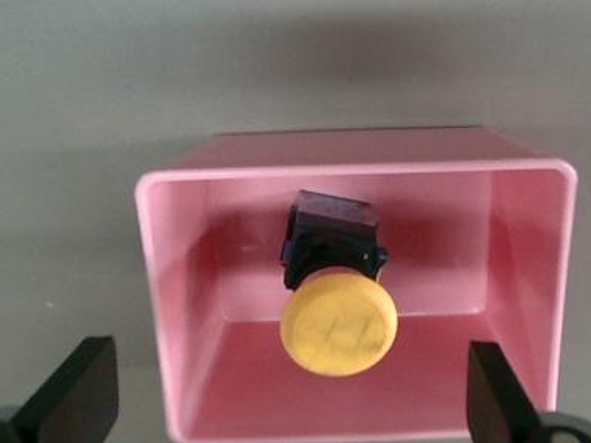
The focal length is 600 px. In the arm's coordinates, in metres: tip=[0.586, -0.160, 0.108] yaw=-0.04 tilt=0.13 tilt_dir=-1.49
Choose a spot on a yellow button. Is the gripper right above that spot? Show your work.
Yellow button: at (341, 317)
Spot straight below the gripper: (301, 299)
Offset right in the picture ≈ 0.012 m
Offset up in the picture ≈ -0.007 m
Picture right, in the arm's axes = (cos(yaw), sin(yaw)) = (cos(-0.04), sin(-0.04)) = (0.999, -0.040)
Picture up, in the arm's axes = (-sin(yaw), cos(yaw)) = (0.040, 0.999)
Move = offset right × picture right + offset up × picture up = 0.012 × (0.999, -0.040) + (-0.007) × (0.040, 0.999) = (0.012, -0.007) m
Target = tip + move = (0.586, -0.160) + (0.012, -0.007) = (0.598, -0.167) m
Distance to move = √(0.012² + (-0.007)²) = 0.014 m
Lined up (within 0.02 m)? 0.014 < 0.02, so yes
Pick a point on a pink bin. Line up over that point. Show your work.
Pink bin: at (476, 209)
Spot straight below the gripper: (301, 299)
Offset right in the picture ≈ 0.077 m
Offset up in the picture ≈ -0.001 m
Picture right, in the arm's axes = (cos(yaw), sin(yaw)) = (cos(-0.04), sin(-0.04)) = (0.999, -0.040)
Picture up, in the arm's axes = (-sin(yaw), cos(yaw)) = (0.040, 0.999)
Move = offset right × picture right + offset up × picture up = 0.077 × (0.999, -0.040) + (-0.001) × (0.040, 0.999) = (0.077, -0.004) m
Target = tip + move = (0.586, -0.160) + (0.077, -0.004) = (0.663, -0.164) m
Distance to move = √(0.077² + (-0.004)²) = 0.077 m
Lined up to begin with (within 0.02 m)? 0.077 ≥ 0.02, so no
